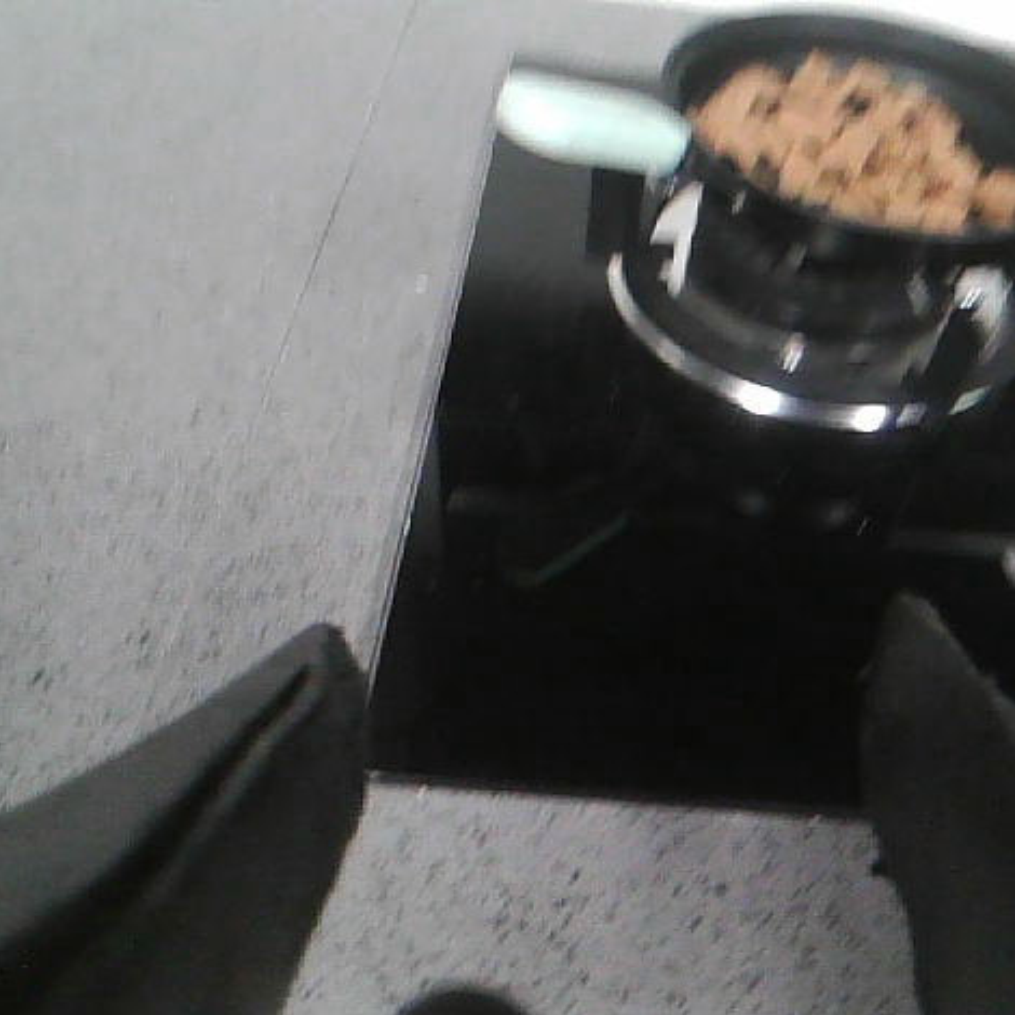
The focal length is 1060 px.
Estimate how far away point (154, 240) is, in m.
0.42
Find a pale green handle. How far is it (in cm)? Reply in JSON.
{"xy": [569, 119], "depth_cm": 29.5}
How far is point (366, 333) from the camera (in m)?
0.40
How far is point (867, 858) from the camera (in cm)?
28.9
